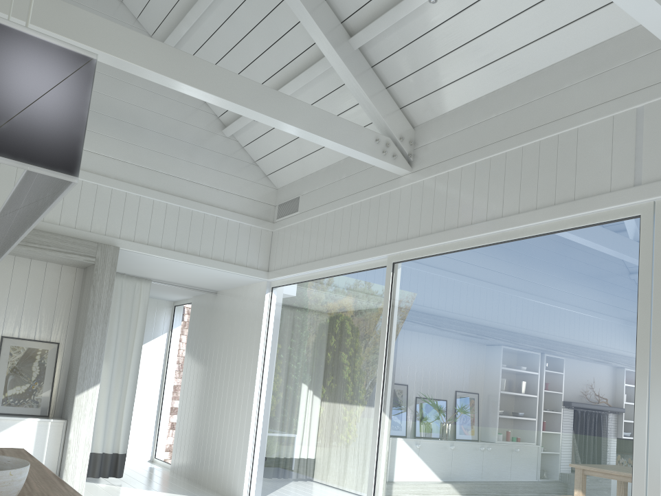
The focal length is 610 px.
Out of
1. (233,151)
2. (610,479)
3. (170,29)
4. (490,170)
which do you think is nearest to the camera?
(610,479)

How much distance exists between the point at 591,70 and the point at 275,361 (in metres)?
4.05

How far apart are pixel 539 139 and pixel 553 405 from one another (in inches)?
67.3

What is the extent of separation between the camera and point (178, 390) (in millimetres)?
9460

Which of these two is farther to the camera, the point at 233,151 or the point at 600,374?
the point at 233,151

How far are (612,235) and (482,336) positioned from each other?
1.07 meters

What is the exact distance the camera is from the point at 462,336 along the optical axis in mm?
4209

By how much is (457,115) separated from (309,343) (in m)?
2.54

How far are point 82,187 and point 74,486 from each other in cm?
273

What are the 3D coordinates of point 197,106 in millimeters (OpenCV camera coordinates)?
(-1396, -1469, 6590)

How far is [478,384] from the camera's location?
3988mm

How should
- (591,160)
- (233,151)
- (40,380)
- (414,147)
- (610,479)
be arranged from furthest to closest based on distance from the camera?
(233,151)
(40,380)
(414,147)
(591,160)
(610,479)

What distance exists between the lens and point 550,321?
365 cm

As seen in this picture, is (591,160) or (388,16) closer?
(591,160)

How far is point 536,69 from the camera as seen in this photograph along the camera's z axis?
4.18 metres

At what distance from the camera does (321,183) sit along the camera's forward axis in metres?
6.22

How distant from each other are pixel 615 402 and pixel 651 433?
0.82 ft

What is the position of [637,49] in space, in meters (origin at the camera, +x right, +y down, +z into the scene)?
(1.75, -1.12, 3.58)

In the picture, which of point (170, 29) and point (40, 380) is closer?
point (40, 380)

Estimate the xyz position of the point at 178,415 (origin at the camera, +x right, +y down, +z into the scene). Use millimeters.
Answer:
(-2065, 2271, 8069)

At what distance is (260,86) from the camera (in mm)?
4333

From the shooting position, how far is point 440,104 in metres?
4.84

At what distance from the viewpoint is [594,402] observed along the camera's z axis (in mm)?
3285
